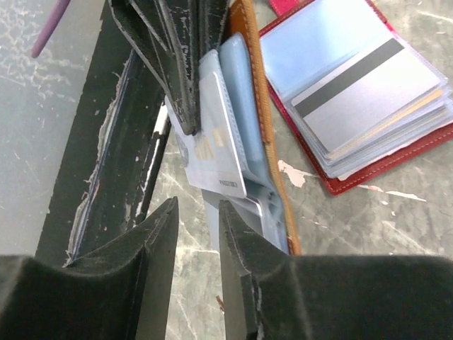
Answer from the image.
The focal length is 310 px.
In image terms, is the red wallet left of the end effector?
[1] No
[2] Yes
1
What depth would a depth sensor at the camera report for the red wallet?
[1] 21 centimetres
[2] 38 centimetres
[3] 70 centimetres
1
